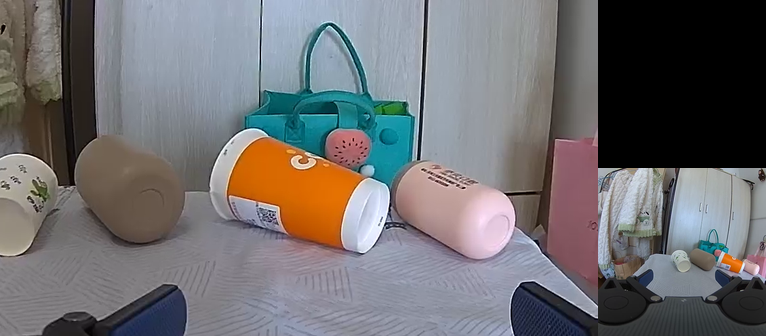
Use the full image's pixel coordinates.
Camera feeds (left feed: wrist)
**Question:** Is the breadth of the pink cup near <456, 207> smaller than 1 in?
1) Yes
2) No
**Answer:** 2) No

**Question:** Of the two, the table near <273, 312> and the brown cup near <129, 198>, which is closest to the camera?
1) the brown cup
2) the table
**Answer:** 2) the table

**Question:** Work out which of the teal bag near <334, 129> and the pink cup near <456, 207> is closer to the camera.
1) the teal bag
2) the pink cup
**Answer:** 2) the pink cup

